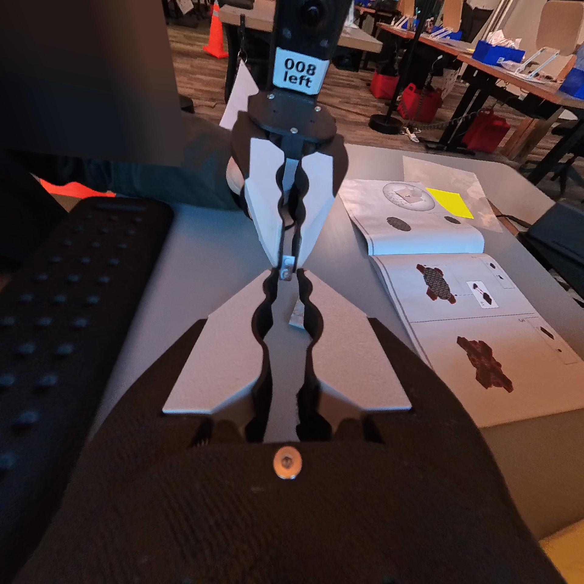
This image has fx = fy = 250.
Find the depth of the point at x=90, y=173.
around 31 centimeters

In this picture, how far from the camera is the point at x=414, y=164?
around 51 centimeters

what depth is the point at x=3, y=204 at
around 23 centimeters

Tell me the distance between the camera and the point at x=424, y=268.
around 30 centimeters

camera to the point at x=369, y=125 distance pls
around 278 centimeters

